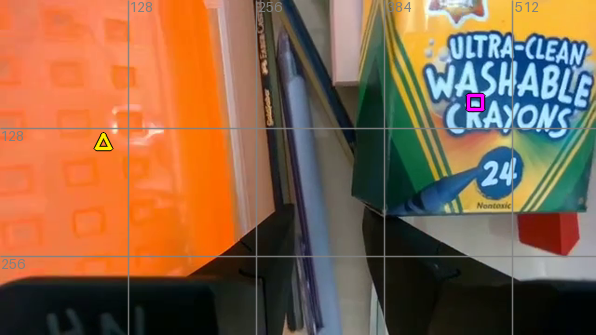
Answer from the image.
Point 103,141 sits 9 cm from the gripper's fingertips.
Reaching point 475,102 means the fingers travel 4 cm to the right, 5 cm up and 2 cm back.
